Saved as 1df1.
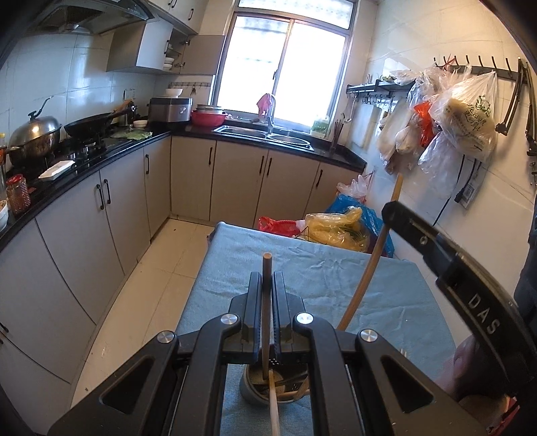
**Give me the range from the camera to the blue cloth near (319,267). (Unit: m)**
0.508 m

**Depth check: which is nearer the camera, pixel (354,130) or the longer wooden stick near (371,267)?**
the longer wooden stick near (371,267)

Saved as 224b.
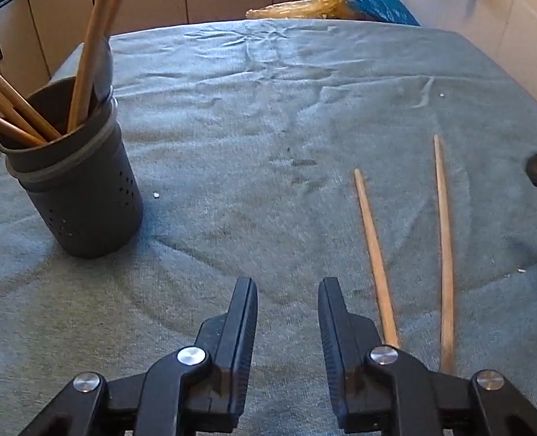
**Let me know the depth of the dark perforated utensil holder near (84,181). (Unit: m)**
0.180 m

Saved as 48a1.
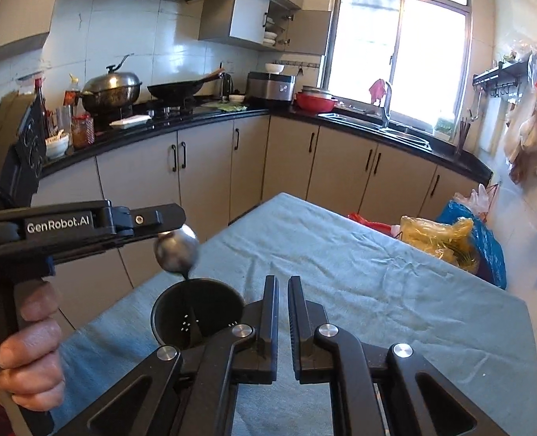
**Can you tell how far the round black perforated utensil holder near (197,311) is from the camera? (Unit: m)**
0.213 m

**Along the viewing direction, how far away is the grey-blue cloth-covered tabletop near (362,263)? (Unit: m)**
0.397 m

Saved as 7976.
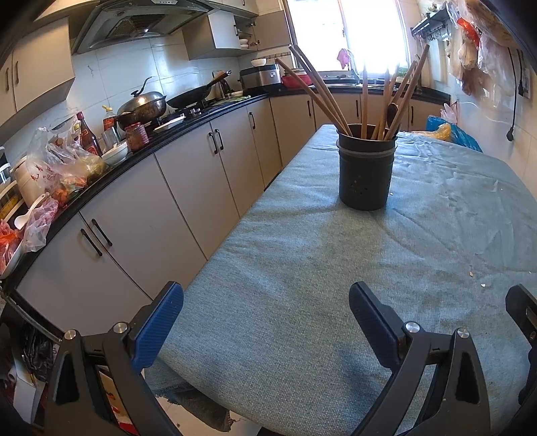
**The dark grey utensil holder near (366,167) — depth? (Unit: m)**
0.218 m

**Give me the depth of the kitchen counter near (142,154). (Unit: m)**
0.671 m

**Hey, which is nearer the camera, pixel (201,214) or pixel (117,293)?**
pixel (117,293)

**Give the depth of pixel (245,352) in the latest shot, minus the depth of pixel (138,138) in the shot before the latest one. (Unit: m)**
-0.647 m

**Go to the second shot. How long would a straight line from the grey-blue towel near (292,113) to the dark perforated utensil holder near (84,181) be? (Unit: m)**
0.216 m

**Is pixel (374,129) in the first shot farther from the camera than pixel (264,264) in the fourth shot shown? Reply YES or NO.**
YES

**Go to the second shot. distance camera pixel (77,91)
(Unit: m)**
0.150 m

